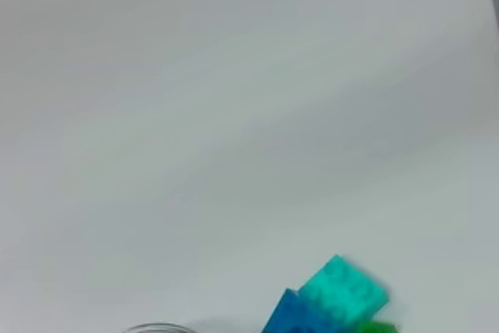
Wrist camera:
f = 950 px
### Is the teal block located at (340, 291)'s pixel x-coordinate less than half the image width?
no

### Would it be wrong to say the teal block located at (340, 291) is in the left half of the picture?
yes

